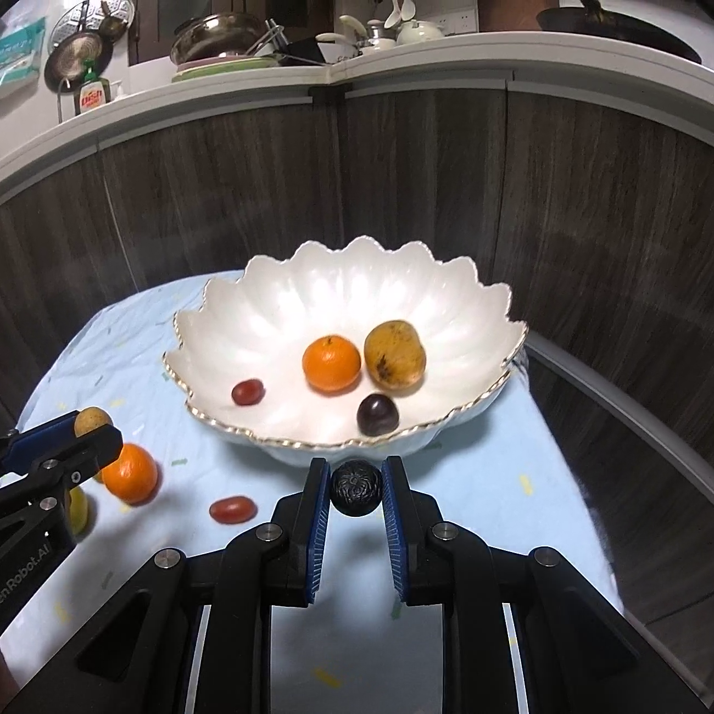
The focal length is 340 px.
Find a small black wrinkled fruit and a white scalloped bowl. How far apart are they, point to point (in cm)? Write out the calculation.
Small black wrinkled fruit: at (354, 489), depth ≈ 11.3 cm
White scalloped bowl: at (254, 325), depth ≈ 33.2 cm
Offset in the image plane ≈ 13.8 cm
Depth offset = 33.2 - 11.3 = 21.9 cm
Distance = √(offset in the image plane² + depth offset²) = √(13.8² + 21.9²) = 25.9 cm
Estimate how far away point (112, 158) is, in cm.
35.0
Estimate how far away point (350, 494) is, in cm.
11.2
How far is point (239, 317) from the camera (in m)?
0.323
